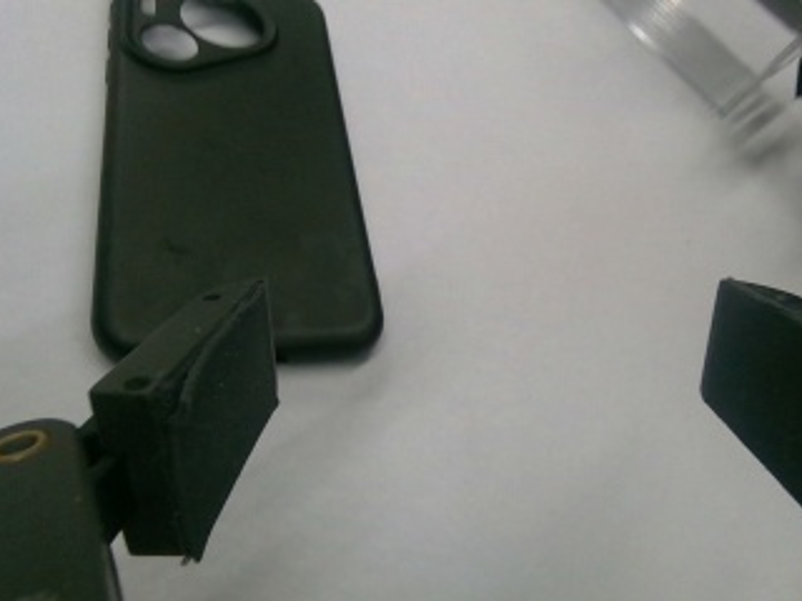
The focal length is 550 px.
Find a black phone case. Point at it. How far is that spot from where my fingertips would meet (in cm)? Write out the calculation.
Where the fingertips would meet: at (482, 310), depth ≈ 11.2 cm
Black phone case: at (231, 194), depth ≈ 16.7 cm
Forward = object depth - fingertip depth = 16.7 - 11.2 = 5.5 cm
Right of the fingertips ≈ -7.2 cm
Down from the fingertips ≈ -3.5 cm
Straight-line distance = √(forward² + right² + down²) = √(5.5² + (-7.2)² + (-3.5)²) = 9.7 cm
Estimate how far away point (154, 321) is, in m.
0.141
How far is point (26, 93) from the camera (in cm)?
16.7
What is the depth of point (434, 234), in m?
0.204
